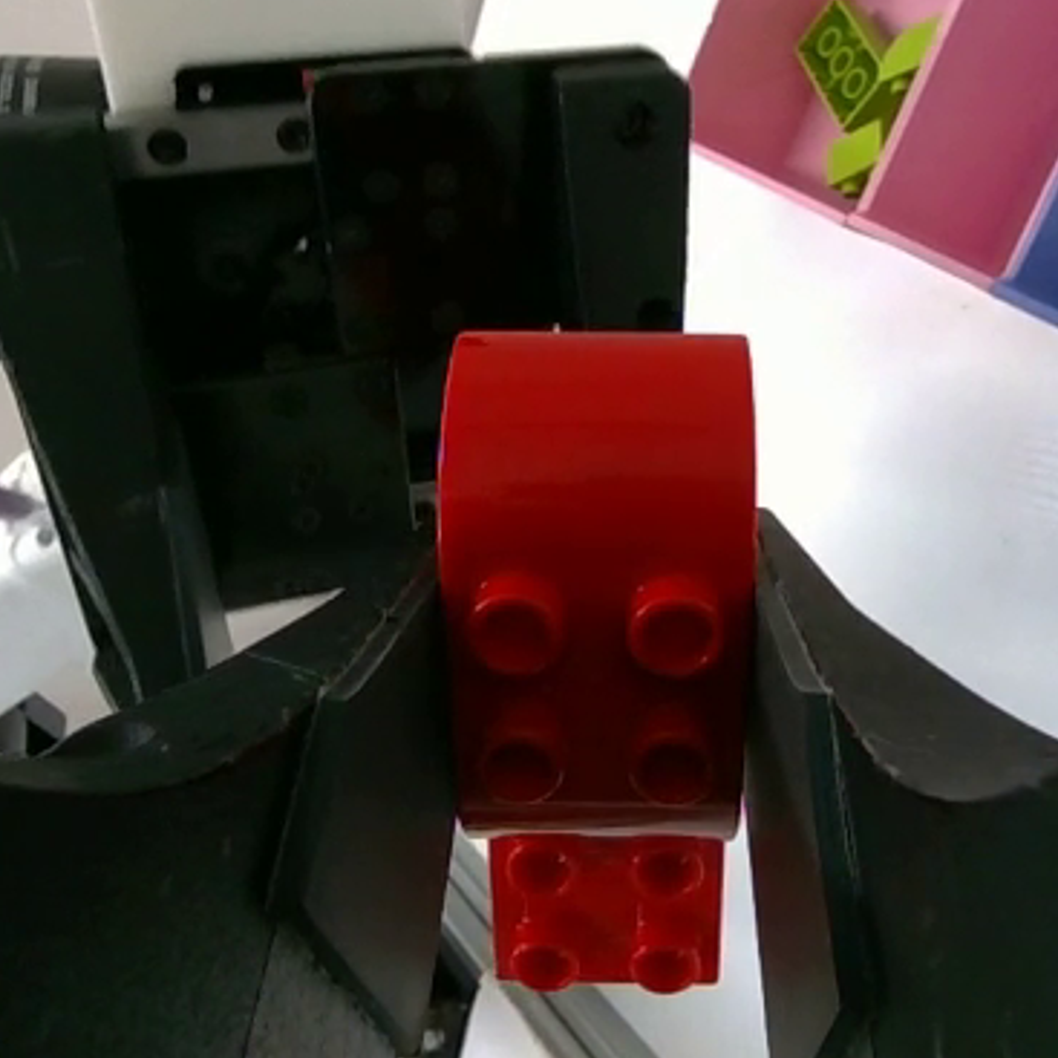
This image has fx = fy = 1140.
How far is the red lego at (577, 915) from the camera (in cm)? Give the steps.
Actual span ≈ 2.9 cm
Opposite edges: (494, 915), (719, 915)
Span in pixels = 719 − 494 = 225 px
Depth = focal length × actual span / span in pixels = 1140 × 2.9 / 225 = 14.7 cm
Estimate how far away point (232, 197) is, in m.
0.187
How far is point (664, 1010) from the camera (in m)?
0.503
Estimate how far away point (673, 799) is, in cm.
11.6
